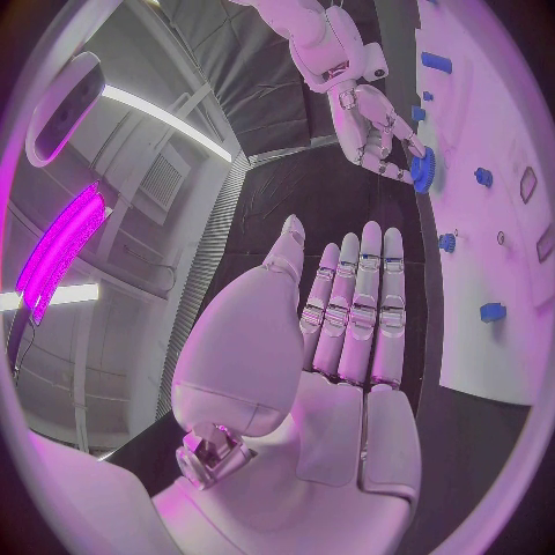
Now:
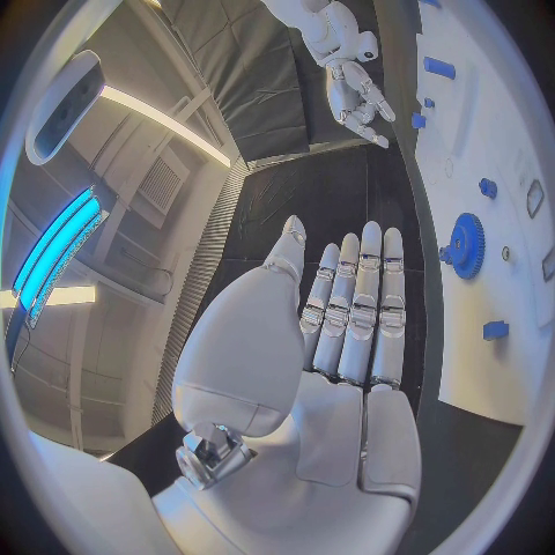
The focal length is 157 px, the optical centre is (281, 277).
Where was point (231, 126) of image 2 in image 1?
[232, 121]
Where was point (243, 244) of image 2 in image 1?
[245, 238]
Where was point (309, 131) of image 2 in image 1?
[310, 124]
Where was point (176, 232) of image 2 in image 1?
[178, 229]
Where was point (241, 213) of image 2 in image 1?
[243, 207]
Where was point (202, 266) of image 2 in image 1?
[205, 261]
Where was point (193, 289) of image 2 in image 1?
[197, 284]
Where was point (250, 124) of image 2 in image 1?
[251, 119]
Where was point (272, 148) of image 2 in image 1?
[273, 142]
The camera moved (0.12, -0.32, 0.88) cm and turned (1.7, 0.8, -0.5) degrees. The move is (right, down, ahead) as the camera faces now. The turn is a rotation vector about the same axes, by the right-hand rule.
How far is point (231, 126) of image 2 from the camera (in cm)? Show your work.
In image 1: (232, 121)
Lens distortion: too large to triangulate
Depth by eye ~ 106.8 cm
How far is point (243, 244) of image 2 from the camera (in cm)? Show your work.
In image 1: (245, 238)
Lens distortion: too large to triangulate
Depth by eye ~ 107.6 cm
